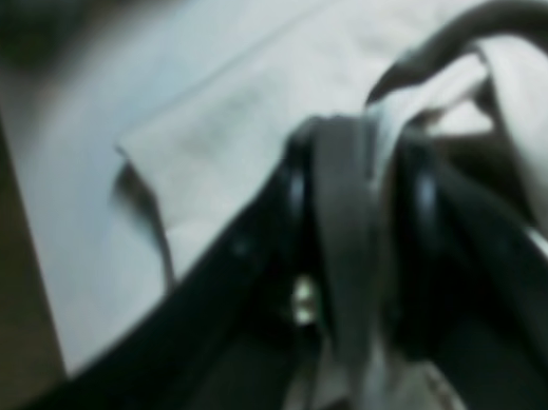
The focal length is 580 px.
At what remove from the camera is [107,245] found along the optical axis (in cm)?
25.2

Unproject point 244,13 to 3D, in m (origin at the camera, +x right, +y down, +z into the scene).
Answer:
(-0.010, -0.076, 0.235)

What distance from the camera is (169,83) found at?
0.245m

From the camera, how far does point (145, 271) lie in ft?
0.805

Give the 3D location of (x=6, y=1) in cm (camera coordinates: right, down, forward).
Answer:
(-11.3, -8.8, 27.4)

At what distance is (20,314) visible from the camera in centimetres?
134.3

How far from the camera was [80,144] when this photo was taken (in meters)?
0.258

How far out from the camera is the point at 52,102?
26.4 centimetres

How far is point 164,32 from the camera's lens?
0.247 metres

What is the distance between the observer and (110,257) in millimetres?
251

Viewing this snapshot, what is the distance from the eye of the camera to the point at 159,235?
0.243m
